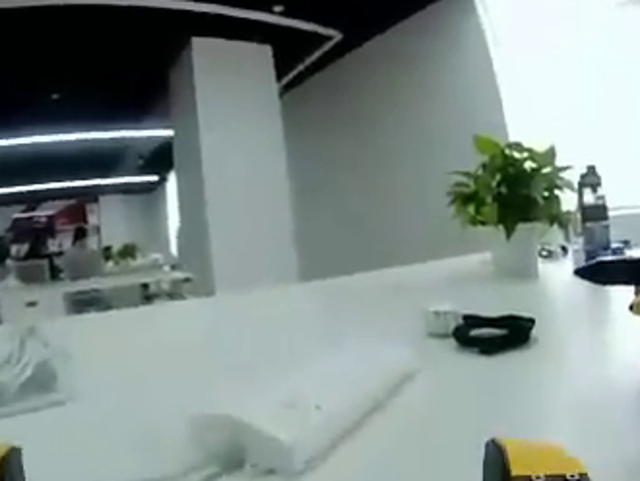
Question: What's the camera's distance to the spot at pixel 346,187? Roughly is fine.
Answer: About 362 centimetres.

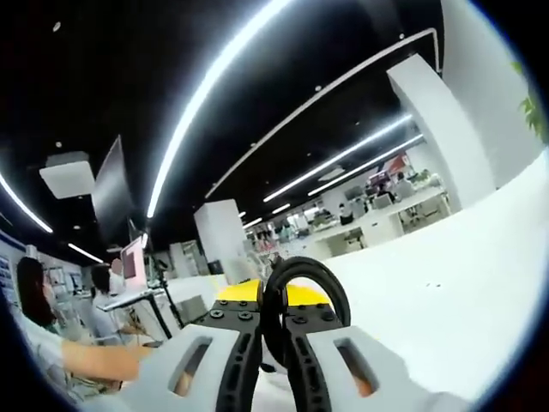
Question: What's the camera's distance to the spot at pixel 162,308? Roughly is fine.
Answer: About 139 centimetres.

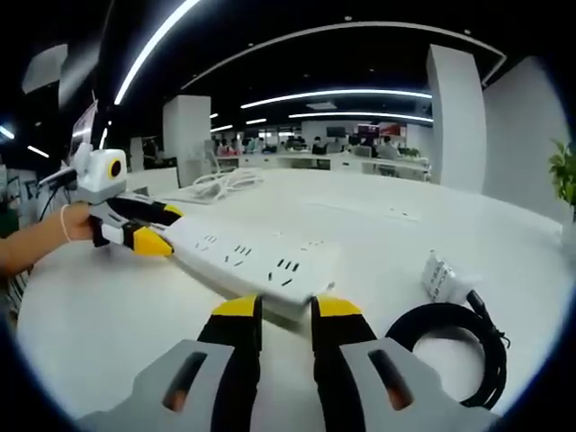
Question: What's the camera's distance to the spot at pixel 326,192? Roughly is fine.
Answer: About 49 centimetres.

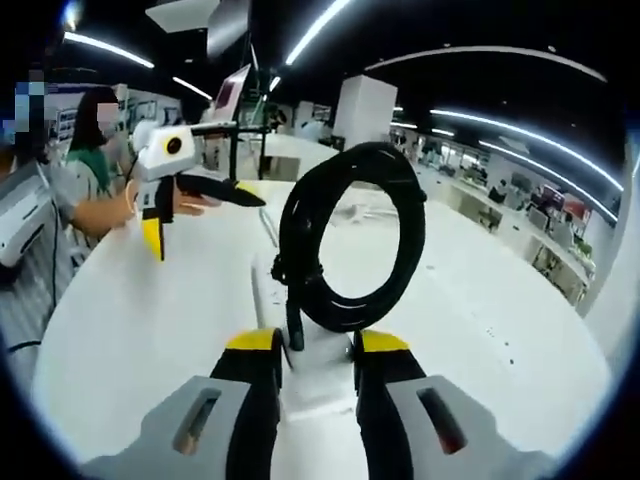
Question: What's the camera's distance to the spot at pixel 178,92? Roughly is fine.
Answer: About 346 centimetres.

